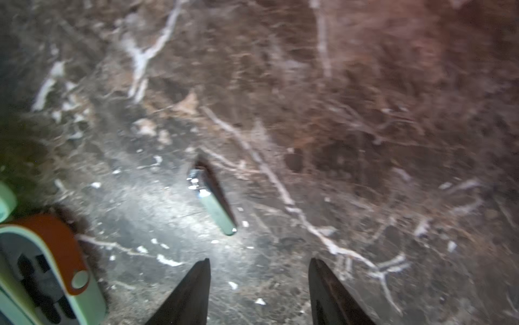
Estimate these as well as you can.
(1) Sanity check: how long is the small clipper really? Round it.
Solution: Best guess, 0.06 m.
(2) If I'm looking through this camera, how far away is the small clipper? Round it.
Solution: Looks like 0.13 m.
